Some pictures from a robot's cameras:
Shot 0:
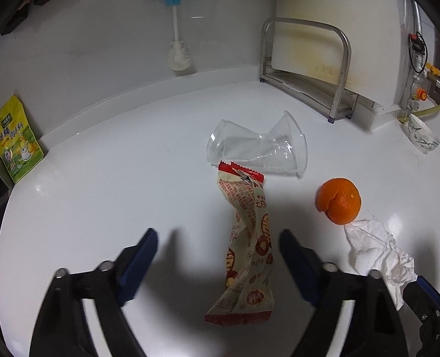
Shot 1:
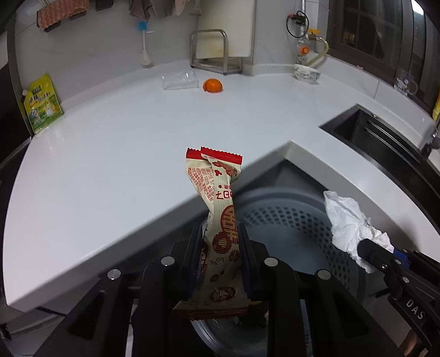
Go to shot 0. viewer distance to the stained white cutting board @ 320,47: 20.2 cm
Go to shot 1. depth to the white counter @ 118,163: 20.7 cm
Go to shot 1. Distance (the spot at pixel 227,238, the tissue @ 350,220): 12.8 cm
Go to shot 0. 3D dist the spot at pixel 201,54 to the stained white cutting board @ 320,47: 23.0 cm
